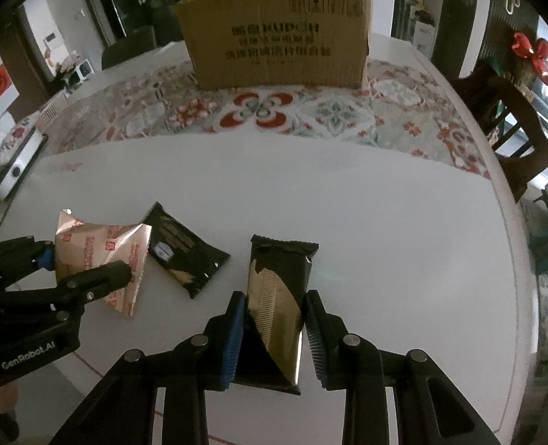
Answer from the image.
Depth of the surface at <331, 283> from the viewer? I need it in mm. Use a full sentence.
Looking through the camera, the surface at <331, 283> is about 141 mm away.
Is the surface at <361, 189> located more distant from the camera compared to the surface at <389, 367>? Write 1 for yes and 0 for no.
1
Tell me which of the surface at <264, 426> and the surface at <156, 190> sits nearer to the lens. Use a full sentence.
Of the surface at <264, 426> and the surface at <156, 190>, the shallower in depth is the surface at <264, 426>.
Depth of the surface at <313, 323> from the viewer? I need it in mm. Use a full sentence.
By my estimate, the surface at <313, 323> is 87 mm from the camera.
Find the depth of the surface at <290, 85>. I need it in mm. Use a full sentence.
The surface at <290, 85> lies at roughly 269 mm from the camera.
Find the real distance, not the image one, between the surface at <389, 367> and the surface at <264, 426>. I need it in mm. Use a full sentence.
The distance of the surface at <389, 367> from the surface at <264, 426> is about 95 mm.
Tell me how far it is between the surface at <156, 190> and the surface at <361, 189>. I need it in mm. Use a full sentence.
The segment joining the surface at <156, 190> and the surface at <361, 189> has a length of 184 mm.
